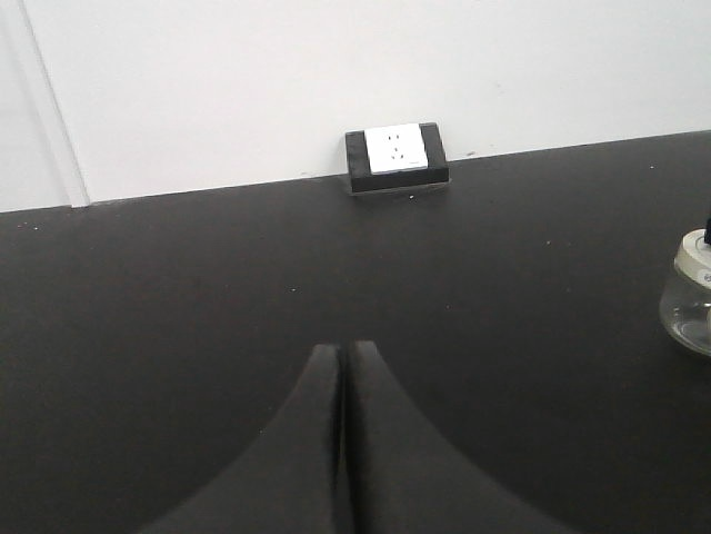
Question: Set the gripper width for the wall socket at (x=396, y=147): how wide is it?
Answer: about 8.6 cm

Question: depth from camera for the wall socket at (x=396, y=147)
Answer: about 82.7 cm

